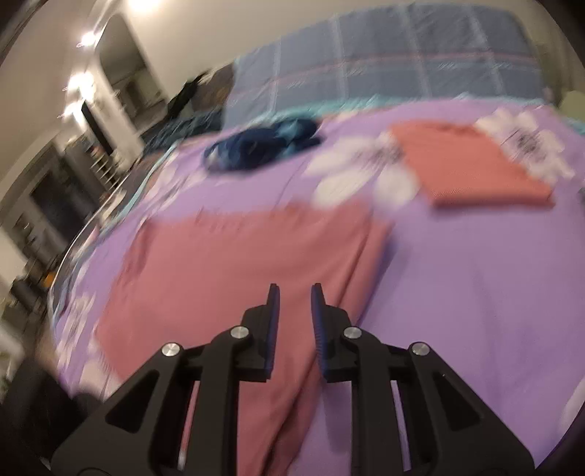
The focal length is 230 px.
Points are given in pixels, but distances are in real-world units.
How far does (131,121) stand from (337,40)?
4.083 metres

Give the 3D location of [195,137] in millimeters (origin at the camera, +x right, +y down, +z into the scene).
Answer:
(-539, -526, 1080)

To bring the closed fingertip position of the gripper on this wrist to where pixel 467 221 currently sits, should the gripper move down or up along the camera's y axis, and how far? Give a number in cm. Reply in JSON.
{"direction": "up", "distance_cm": 4.6}

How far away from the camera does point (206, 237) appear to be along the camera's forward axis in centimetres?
30.7

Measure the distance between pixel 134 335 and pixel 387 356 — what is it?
305 millimetres

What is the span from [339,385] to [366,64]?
0.944 meters

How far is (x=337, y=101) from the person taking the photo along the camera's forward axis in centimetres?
72.8

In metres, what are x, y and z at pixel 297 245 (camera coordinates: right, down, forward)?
(0.004, 0.013, 0.221)

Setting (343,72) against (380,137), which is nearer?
(380,137)

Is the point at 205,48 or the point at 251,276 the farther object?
the point at 205,48

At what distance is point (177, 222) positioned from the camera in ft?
1.263

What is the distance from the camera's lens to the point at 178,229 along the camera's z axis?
36.1 centimetres

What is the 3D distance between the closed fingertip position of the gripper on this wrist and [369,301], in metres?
0.061

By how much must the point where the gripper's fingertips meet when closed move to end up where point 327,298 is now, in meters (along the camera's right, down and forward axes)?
(0.025, 0.013, 0.034)

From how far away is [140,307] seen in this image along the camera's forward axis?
0.254m

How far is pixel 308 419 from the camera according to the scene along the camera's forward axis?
4.13 inches

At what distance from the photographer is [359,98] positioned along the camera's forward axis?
689 millimetres

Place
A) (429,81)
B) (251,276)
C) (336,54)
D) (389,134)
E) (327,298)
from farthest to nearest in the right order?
(336,54)
(429,81)
(389,134)
(251,276)
(327,298)

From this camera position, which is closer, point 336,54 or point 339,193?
point 339,193

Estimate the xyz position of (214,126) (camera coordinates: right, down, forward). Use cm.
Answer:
(-43.6, -58.6, 108.8)

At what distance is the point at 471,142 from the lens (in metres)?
0.257

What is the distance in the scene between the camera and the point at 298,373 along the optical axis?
131 mm

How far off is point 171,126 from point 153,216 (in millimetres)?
956

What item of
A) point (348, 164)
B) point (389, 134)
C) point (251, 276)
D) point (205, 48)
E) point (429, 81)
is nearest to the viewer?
point (251, 276)

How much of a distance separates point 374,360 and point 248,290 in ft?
0.536

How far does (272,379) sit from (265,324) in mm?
83

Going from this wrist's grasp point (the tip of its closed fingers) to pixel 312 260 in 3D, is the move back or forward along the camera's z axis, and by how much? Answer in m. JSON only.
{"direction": "forward", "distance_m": 0.069}
